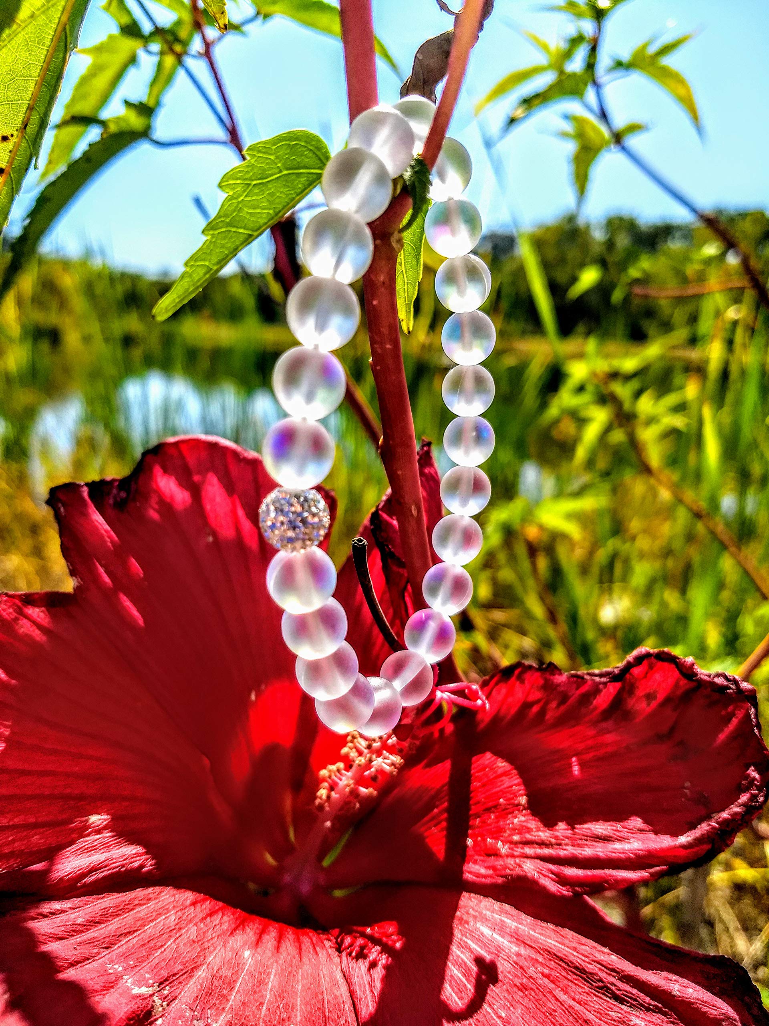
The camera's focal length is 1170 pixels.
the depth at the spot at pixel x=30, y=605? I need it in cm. The depth is 15.8 centimetres.
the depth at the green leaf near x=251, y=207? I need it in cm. The depth is 13.0 centimetres.
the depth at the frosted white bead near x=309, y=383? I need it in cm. The depth is 12.9 centimetres.
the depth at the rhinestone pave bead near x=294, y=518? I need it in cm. The depth is 13.6 centimetres.
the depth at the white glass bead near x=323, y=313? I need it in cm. The depth is 12.9 centimetres.
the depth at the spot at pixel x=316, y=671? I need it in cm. The depth is 14.1 centimetres.
